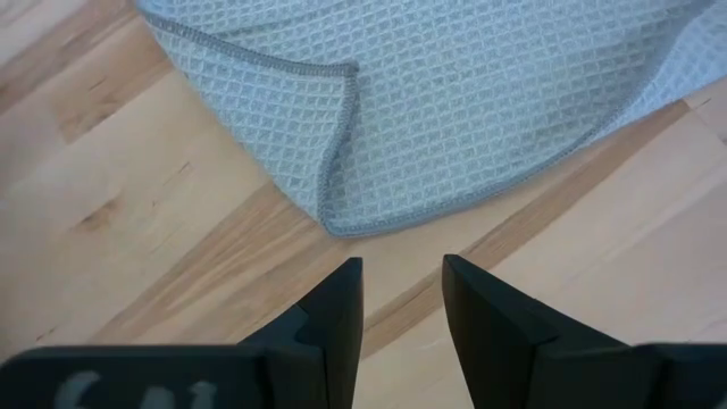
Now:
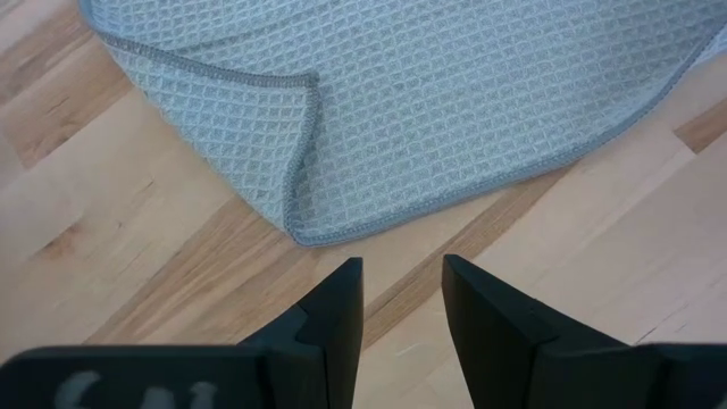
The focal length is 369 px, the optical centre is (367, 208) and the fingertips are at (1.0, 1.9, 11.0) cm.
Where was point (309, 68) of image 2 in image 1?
[348, 58]
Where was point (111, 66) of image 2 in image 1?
[154, 47]
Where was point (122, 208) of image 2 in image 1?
[157, 187]
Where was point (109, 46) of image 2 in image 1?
[153, 26]
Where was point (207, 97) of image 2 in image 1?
[246, 82]
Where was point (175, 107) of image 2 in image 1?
[214, 91]
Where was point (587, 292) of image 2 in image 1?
[618, 301]
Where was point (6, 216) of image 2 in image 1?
[47, 189]
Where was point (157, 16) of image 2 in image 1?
out of view
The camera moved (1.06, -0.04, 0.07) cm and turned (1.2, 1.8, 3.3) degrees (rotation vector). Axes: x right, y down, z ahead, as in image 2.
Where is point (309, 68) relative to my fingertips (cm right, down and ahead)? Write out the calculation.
Same point in image 1: (348, 58)
Lens distortion: small
With the camera's turn undone = (348, 58) rotated by (-1.2, -1.8, -3.3) degrees = (328, 68)
Parallax in x = 328 − 309 = 19 px
Pixels from centre = 328 − 367 = -39 px
Depth = (focal length × move right − pixels from centre × move ahead) ÷ parallax = (369 × 1.06 − (-39) × 0.07) ÷ 19 = (391.14 − (-2.73)) ÷ 19 = 393.87 ÷ 19 = 20.7 cm
Right of the camera = (x − centre x) × depth ÷ focal length = (309 − 367) × 20.7 ÷ 369 = -3.3 cm
Down from the camera = (y − centre y) × depth ÷ focal length = (68 − 208) × 20.7 ÷ 369 = -7.9 cm
From the fingertips = (right, down, depth) − fingertips = (-3.3, -7.9, 20.7) − (1.0, 1.9, 11.0) = (-4.3, -9.8, 9.7) cm
Is that point where the fingertips would close? no
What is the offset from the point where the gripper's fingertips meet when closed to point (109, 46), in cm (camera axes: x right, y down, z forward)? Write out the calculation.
Same point in image 1: (153, 26)
Lens distortion: small
With the camera's turn undone = (153, 26) rotated by (-1.2, -1.8, -3.3) degrees = (129, 45)
Parallax in x = 129 − 109 = 20 px
Pixels from centre = 129 − 367 = -238 px
Depth = (focal length × move right − pixels from centre × move ahead) ÷ parallax = (369 × 1.06 − (-238) × 0.07) ÷ 20 = (391.14 − (-16.66)) ÷ 20 = 407.8 ÷ 20 = 20.4 cm
Right of the camera ≈ -14.4 cm
Down from the camera ≈ -9.1 cm
From the fingertips = (right, down, depth) − fingertips = (-14.4, -9.1, 20.4) − (1.0, 1.9, 11.0) = (-15.4, -11.0, 9.4) cm
Is that point where the fingertips would close? no
